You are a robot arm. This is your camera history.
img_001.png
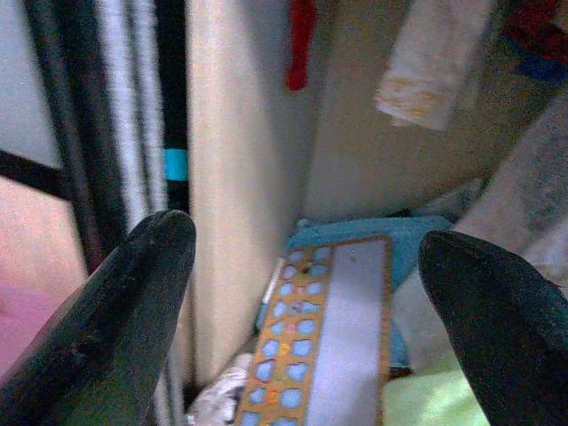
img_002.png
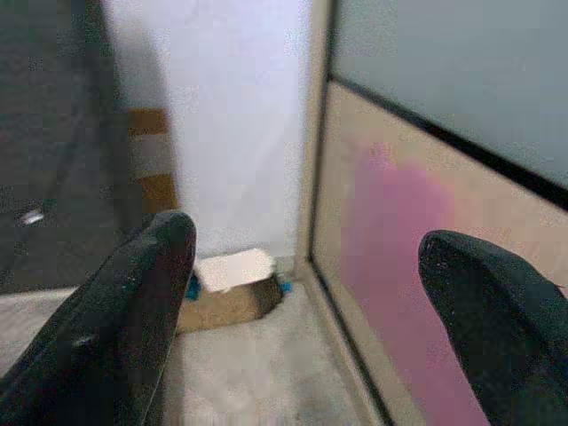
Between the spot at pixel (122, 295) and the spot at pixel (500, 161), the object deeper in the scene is the spot at pixel (500, 161).
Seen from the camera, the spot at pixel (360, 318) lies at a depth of 81 cm.
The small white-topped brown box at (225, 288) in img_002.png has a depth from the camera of 106 cm.
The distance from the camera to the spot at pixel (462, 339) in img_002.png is 8 cm.
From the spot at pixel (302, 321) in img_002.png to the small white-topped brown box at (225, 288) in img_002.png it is 24 cm.
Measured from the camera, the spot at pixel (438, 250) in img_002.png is 9 cm away.
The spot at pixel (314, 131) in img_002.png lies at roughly 97 cm from the camera.
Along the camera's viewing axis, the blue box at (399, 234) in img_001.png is 62 cm out.
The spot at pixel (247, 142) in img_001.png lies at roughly 42 cm from the camera.
